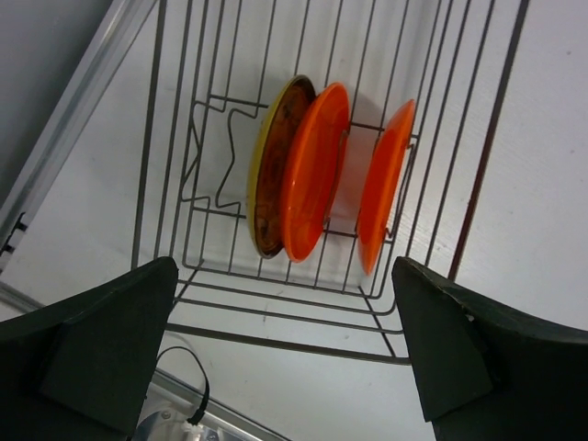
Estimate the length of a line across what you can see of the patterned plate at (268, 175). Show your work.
Real size ~ 12.9 cm
Edges: (256, 250), (294, 77)
Apparent size = sqrt((294 - 256)**2 + (250 - 77)**2) = 177 px
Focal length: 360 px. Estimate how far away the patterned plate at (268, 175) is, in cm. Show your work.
Depth = focal length * real size / apparent size = 360 * 12.9 / 177 = 26.2 cm
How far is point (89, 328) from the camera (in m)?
0.088
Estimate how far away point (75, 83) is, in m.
0.385
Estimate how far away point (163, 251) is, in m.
0.379
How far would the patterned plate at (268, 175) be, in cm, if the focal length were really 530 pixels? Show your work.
Depth = focal length * real size / apparent size = 530 * 12.9 / 177 = 38.6 cm
